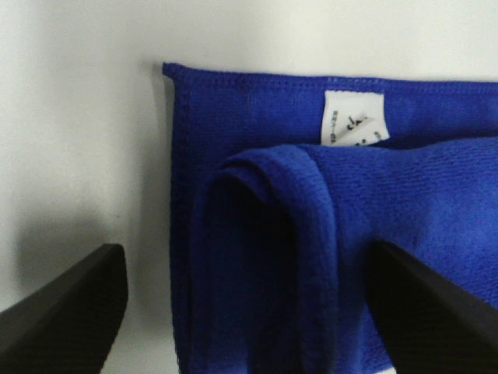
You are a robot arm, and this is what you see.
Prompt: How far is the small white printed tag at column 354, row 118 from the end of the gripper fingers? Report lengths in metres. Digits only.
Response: 0.070

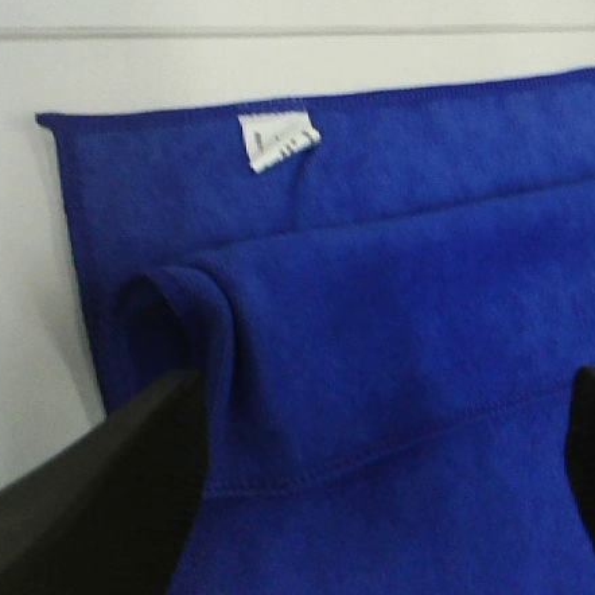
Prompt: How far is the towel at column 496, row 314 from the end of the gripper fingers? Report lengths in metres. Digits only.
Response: 0.130

